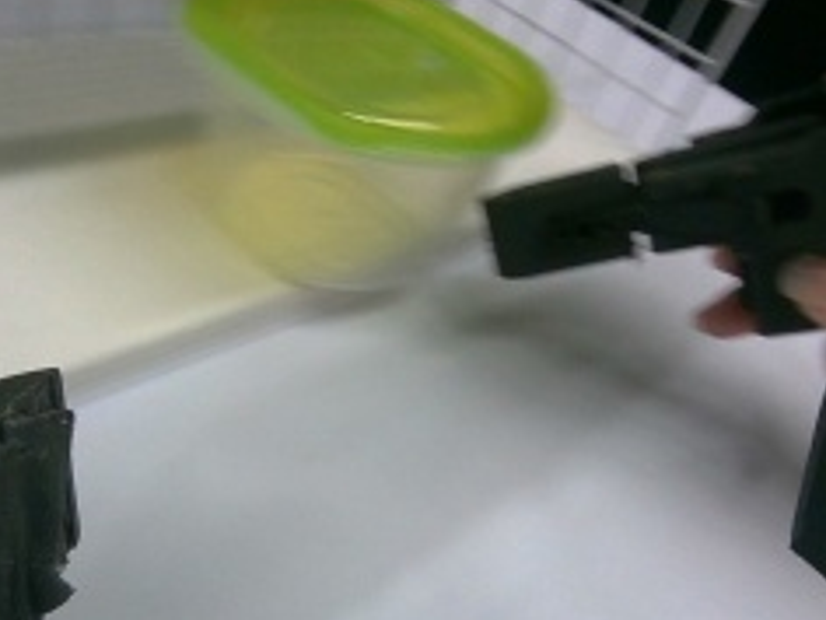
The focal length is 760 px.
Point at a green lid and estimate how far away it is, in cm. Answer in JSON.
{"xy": [372, 61], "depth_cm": 22.4}
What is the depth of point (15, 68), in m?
0.261
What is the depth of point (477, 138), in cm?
18.9
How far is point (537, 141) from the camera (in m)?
0.198
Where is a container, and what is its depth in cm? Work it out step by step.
Position in the image: (341, 215)
Endpoints: (187, 21), (470, 209)
Size in pixels = sqrt((470 - 187)**2 + (209 - 21)**2) = 340 px
Actual size ~ 8.8 cm
Depth = focal length * actual size / size in pixels = 760 * 8.8 / 340 = 19.7 cm
